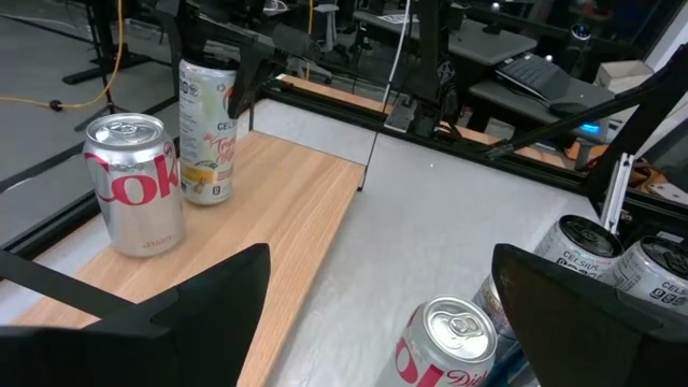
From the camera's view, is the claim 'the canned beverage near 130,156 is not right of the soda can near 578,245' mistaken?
no
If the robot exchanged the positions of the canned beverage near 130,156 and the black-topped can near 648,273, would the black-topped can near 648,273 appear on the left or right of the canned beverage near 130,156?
left
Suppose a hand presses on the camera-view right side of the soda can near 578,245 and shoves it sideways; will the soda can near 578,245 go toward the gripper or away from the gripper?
toward the gripper
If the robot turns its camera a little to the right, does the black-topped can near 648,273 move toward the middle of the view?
yes
